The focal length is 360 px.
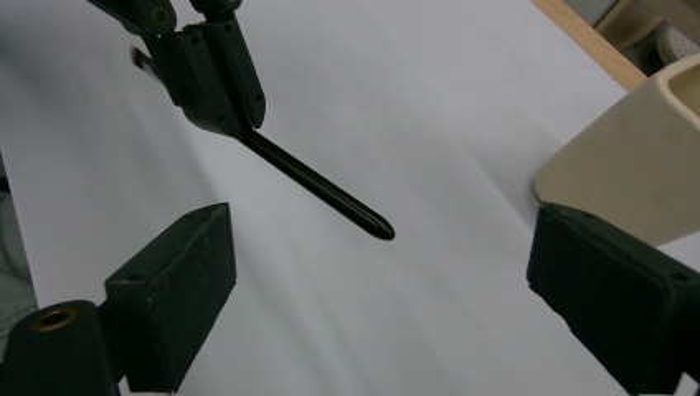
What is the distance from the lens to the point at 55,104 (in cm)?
22.5

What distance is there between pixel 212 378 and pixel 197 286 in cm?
12.5

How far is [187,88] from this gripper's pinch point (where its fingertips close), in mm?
84

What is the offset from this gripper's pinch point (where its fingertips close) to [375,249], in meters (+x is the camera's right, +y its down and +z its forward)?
(0.008, 0.023, 0.111)

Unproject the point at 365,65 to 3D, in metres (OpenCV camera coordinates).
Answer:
(0.014, -0.112, 0.300)

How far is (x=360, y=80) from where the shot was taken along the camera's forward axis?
291 mm

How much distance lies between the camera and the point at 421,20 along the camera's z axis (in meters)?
0.35

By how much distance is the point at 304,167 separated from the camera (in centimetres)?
13.6

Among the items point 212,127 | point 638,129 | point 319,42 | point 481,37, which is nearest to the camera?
point 212,127

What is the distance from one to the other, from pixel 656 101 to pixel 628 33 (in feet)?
5.57

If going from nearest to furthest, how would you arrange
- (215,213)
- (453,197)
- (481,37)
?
(215,213)
(453,197)
(481,37)

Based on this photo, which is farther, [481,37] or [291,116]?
[481,37]

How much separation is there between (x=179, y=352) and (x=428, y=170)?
0.718 ft

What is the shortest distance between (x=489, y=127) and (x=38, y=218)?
309mm

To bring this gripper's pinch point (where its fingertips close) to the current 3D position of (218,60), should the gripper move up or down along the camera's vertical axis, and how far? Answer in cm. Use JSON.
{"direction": "up", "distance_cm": 5.9}

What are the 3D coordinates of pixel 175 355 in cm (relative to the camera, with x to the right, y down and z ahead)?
(-3.2, 2.9, 6.7)

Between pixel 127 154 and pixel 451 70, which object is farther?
pixel 451 70

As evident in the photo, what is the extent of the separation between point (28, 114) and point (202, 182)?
0.11 m

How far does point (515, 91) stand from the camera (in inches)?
12.75

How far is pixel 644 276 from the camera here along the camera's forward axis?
6.5 cm

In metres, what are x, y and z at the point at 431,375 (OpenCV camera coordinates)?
(0.045, 0.096, 0.195)

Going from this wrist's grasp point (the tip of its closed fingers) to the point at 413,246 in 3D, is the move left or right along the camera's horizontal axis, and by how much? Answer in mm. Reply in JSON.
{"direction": "right", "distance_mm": 33}

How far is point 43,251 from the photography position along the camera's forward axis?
18.5cm

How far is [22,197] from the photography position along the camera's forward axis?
0.20 metres

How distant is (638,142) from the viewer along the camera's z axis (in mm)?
191

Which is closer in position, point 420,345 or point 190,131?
point 420,345

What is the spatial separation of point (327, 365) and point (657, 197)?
0.654 ft
